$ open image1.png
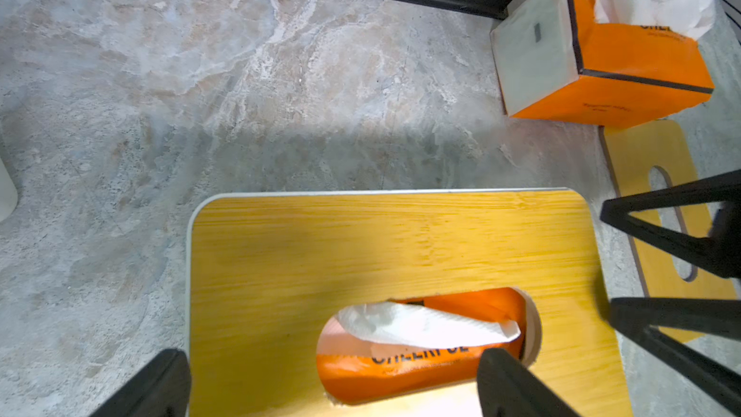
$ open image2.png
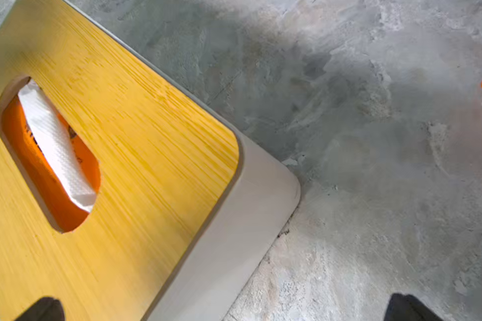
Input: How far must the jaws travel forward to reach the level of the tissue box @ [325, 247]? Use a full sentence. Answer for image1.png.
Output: The remaining forward travel before the fingers are even with the tissue box @ [325, 247] is 2.3 inches.
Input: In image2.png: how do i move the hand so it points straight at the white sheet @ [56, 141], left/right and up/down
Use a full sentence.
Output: The gripper is lined up with the white sheet @ [56, 141] once it moves 3.3 inches left and 0.2 inches up.
